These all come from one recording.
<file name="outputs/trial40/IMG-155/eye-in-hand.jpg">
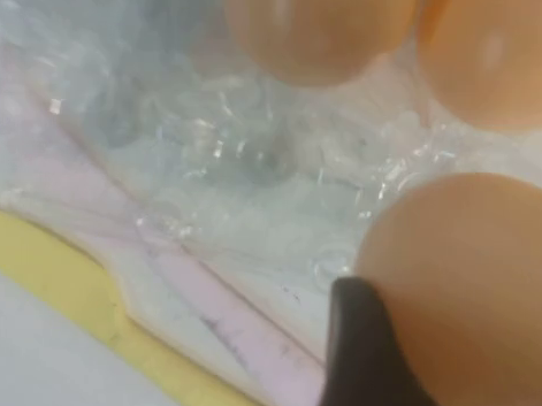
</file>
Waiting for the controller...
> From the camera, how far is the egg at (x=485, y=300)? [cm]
11.2 cm
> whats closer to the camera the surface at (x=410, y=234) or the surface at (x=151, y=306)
the surface at (x=410, y=234)
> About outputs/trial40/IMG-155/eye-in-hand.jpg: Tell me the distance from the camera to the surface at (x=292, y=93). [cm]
19.6 cm
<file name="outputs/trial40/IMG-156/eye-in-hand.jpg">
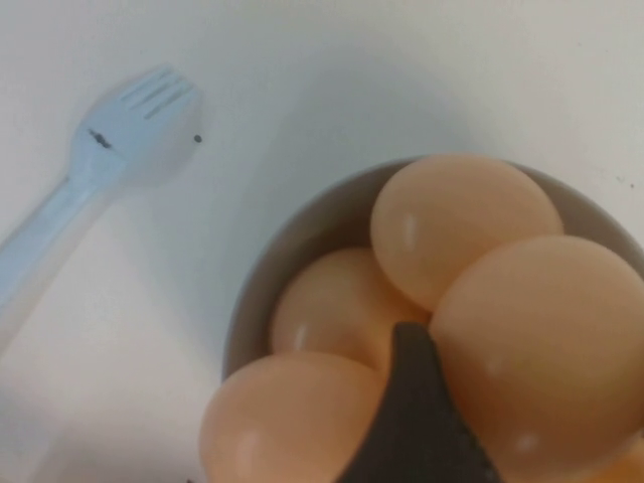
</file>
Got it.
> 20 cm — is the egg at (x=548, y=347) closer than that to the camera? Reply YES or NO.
YES
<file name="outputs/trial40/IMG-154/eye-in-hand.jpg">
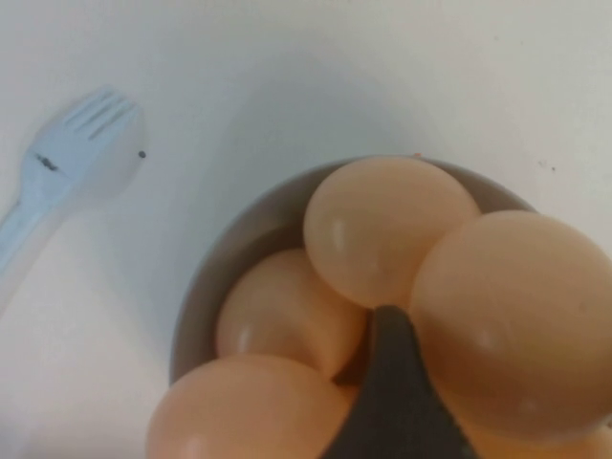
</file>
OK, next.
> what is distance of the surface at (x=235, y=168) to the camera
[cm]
22.7 cm
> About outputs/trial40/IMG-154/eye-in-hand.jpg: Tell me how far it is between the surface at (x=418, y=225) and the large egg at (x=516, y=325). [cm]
3.9 cm
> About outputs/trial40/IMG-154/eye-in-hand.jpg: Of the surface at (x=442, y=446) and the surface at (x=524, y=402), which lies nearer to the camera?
the surface at (x=442, y=446)
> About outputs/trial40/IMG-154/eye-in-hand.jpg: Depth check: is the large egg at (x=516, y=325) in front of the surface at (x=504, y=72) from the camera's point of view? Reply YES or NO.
YES
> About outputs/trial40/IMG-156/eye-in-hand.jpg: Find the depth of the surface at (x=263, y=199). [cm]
22.6 cm
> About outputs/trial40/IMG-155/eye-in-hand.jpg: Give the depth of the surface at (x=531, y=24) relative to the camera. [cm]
14.4 cm
